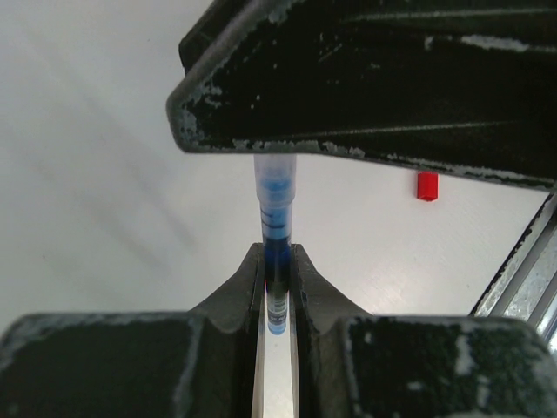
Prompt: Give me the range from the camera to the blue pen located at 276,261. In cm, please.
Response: 12.1 centimetres

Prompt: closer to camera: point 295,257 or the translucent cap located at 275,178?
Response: the translucent cap located at 275,178

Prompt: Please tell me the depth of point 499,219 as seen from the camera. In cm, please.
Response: 30.1 centimetres

